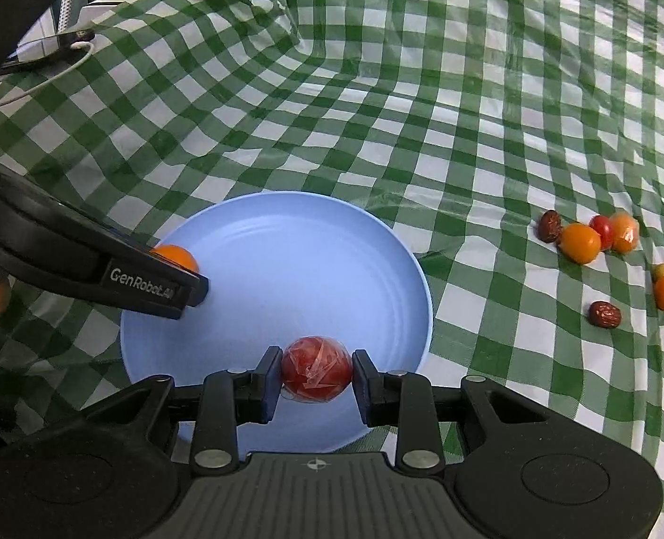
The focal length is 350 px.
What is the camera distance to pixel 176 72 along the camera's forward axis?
0.34 meters

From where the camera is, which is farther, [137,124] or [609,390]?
[137,124]

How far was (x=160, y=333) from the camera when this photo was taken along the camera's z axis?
214 millimetres

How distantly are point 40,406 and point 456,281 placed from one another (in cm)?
32.5

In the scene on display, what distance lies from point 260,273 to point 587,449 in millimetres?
228

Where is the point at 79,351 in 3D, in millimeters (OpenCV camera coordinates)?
(-179, 58, 198)

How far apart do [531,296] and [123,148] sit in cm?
38.7

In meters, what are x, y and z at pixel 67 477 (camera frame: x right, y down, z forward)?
(-0.045, 0.036, 0.039)

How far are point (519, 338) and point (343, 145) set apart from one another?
262mm

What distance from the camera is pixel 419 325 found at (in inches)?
8.28

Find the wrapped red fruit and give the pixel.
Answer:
[315,375]

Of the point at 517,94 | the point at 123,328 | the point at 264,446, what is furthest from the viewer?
the point at 517,94

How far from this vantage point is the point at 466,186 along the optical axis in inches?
12.81

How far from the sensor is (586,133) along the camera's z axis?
36.3 centimetres

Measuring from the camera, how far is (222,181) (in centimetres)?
31.9

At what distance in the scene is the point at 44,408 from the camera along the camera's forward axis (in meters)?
0.17

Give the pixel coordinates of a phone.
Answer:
(47, 47)

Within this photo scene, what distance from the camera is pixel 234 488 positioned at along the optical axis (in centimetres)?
4.7

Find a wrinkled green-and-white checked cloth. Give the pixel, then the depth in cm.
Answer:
(368, 99), 42.7 cm

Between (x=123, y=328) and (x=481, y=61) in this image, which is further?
(x=481, y=61)
